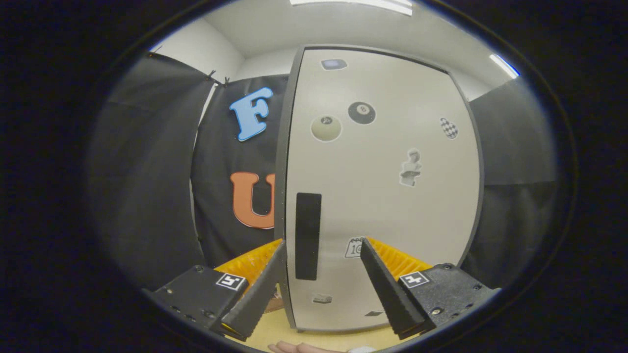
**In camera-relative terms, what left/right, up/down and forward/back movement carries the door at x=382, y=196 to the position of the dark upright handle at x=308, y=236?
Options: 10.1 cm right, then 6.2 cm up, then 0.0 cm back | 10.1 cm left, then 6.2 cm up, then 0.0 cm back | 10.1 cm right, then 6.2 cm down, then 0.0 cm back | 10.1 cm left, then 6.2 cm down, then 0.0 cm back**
10.1 cm left, then 6.2 cm down, then 0.0 cm back

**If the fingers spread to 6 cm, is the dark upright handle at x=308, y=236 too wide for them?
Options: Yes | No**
No

